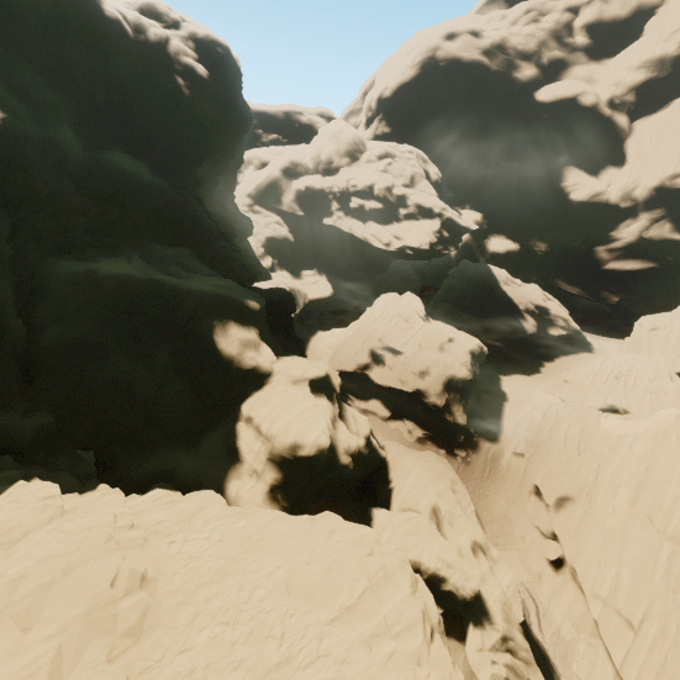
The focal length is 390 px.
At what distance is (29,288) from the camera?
78.3 ft

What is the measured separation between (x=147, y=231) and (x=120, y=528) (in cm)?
2501

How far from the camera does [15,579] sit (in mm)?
12541

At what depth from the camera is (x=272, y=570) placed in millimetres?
15927

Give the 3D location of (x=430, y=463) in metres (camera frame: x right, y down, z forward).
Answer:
(6.82, 9.32, 30.65)

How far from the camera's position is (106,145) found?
30.4m

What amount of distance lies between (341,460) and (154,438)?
37.0 ft

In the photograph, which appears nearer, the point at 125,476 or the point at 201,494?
the point at 201,494

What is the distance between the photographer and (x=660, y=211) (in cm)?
7041

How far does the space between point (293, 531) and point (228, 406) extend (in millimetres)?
10956

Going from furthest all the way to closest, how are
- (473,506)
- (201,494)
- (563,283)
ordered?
(563,283) > (473,506) > (201,494)

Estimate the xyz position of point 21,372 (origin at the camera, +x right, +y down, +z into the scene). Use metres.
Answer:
(-17.77, 1.75, 21.68)

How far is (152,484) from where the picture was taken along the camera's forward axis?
73.3ft

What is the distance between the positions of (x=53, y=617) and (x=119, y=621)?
6.19 ft

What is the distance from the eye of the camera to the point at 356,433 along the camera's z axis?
2749 cm

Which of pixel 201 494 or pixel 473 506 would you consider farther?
pixel 473 506

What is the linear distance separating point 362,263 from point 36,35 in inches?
1766

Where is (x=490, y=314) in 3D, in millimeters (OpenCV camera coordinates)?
(22019, -3933, 58383)

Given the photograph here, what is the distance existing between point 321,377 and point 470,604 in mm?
15324

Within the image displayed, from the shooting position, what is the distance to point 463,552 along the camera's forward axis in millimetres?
24933

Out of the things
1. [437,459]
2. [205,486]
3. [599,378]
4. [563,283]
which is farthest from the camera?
[563,283]

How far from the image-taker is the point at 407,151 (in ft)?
211

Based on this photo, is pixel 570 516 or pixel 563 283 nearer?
pixel 570 516
